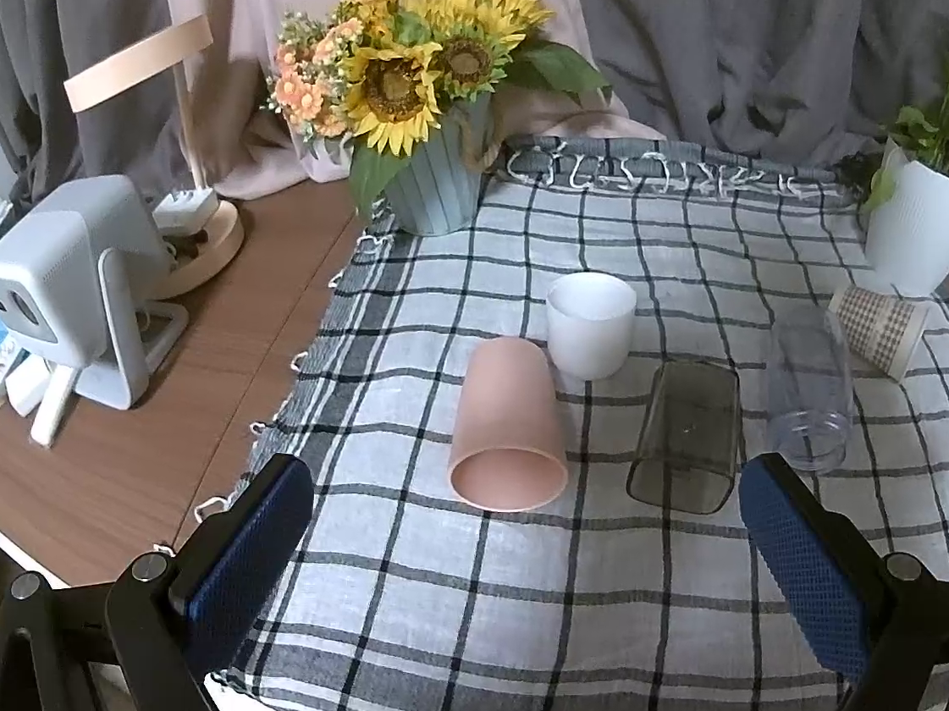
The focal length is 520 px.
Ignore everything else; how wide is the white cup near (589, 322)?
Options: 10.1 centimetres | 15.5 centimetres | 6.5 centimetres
6.5 centimetres
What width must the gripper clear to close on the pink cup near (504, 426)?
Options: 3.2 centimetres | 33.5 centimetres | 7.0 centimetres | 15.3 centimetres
7.0 centimetres
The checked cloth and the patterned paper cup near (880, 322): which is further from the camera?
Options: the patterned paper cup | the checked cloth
the patterned paper cup
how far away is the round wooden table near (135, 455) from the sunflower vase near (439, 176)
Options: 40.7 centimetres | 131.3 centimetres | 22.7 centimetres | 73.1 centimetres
40.7 centimetres
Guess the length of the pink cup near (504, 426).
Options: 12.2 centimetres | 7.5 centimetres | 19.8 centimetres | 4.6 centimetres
12.2 centimetres
